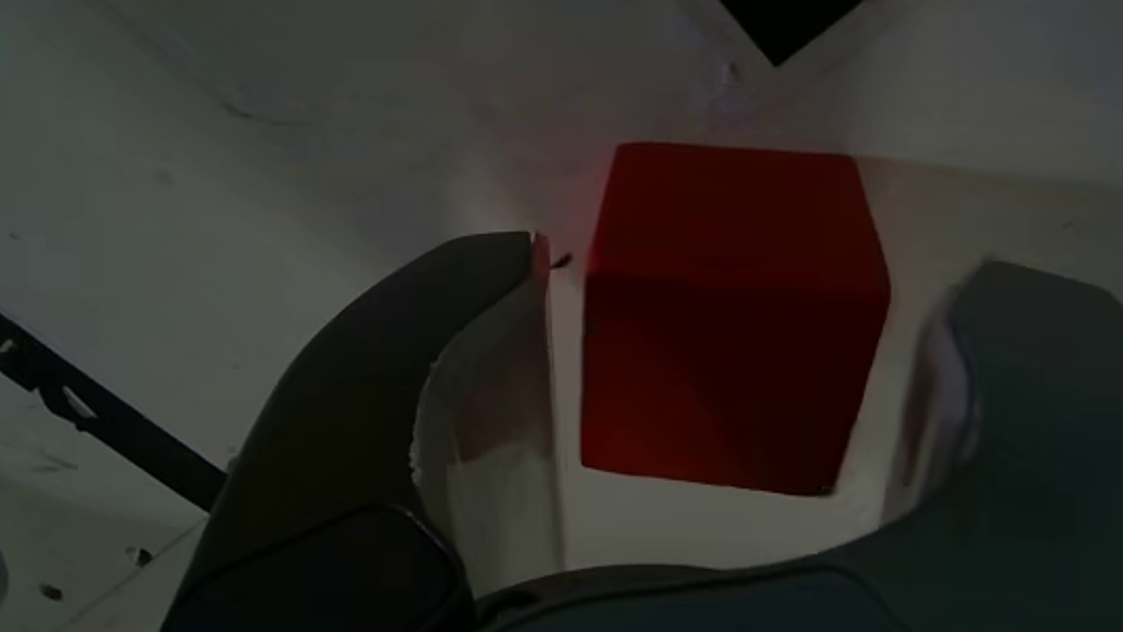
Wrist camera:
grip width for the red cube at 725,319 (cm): 3.8
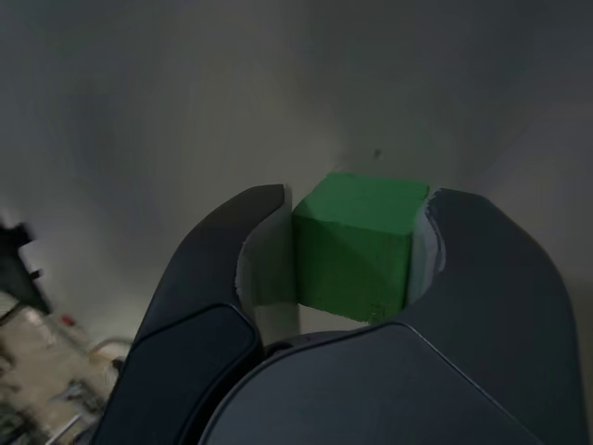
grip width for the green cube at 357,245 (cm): 3.5
